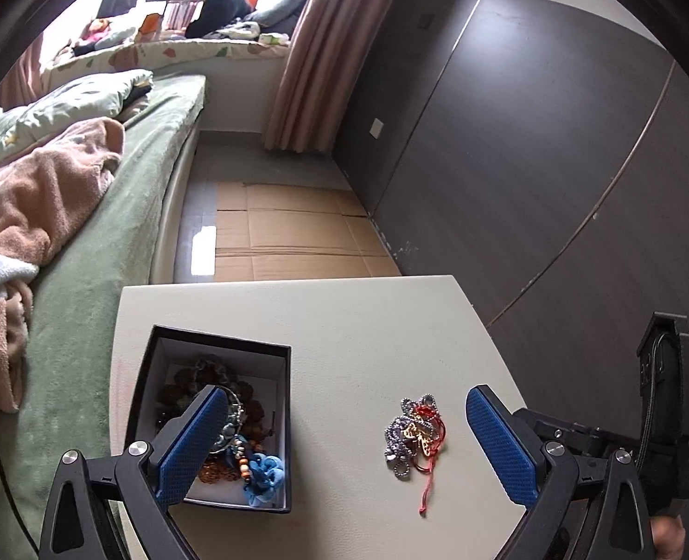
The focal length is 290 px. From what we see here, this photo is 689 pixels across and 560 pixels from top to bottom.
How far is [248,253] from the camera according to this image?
920mm

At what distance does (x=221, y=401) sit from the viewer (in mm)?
96

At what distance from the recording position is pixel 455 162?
2.650 ft

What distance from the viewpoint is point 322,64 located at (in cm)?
111.2

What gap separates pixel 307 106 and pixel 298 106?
0.05m

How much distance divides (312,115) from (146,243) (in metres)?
1.28

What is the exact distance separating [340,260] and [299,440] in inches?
33.72

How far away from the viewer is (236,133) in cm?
139.8

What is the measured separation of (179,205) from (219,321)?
0.68m

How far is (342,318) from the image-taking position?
0.976 ft

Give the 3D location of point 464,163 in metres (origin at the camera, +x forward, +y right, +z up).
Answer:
(0.774, 0.367, 0.366)

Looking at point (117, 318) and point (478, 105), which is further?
point (478, 105)

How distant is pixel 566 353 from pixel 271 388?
637 mm

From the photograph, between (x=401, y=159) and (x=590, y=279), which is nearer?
(x=590, y=279)

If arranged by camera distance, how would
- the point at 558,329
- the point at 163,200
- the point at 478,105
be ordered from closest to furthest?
1. the point at 558,329
2. the point at 163,200
3. the point at 478,105

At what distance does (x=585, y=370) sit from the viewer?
1.440 feet

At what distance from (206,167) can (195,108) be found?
0.42 meters

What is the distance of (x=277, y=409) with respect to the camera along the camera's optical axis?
19.3 centimetres

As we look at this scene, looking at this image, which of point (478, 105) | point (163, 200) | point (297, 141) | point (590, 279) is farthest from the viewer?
point (297, 141)

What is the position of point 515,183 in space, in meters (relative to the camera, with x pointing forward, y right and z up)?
(0.620, 0.444, 0.262)

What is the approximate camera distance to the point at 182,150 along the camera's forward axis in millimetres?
776

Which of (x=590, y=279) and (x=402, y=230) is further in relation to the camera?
(x=402, y=230)

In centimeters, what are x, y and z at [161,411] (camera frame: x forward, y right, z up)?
(15.6, -13.1, -9.0)
